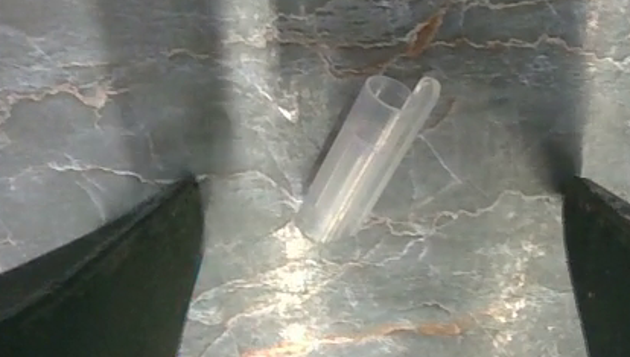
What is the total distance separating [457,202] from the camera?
0.15 metres

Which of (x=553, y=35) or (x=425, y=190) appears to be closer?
(x=553, y=35)

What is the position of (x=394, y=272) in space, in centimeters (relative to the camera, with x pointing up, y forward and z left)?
(-2.3, 16.8, -2.0)

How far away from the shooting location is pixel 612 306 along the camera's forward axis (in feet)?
0.37

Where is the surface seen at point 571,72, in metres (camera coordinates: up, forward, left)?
(0.021, 0.126, -0.052)

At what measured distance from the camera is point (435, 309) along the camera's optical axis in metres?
0.18

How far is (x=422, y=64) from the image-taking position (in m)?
0.13

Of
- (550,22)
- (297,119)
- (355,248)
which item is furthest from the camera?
(355,248)

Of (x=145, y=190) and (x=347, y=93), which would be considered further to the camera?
(x=145, y=190)

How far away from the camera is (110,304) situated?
0.352ft

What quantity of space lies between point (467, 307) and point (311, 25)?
0.09 m

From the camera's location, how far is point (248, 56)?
131 mm

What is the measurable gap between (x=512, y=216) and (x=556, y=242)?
0.048 feet

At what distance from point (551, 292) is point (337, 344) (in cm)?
6.0

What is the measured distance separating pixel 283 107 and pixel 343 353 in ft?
0.27

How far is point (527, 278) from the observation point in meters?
0.17

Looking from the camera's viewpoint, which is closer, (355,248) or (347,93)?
(347,93)

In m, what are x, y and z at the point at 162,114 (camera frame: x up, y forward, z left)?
(0.014, 0.142, 0.032)

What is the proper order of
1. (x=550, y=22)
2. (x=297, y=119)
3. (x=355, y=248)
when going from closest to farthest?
(x=550, y=22) → (x=297, y=119) → (x=355, y=248)

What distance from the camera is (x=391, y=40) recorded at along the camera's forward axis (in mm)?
125

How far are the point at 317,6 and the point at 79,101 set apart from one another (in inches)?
2.16

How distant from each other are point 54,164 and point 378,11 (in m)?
0.08

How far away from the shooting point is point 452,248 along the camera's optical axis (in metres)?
0.16
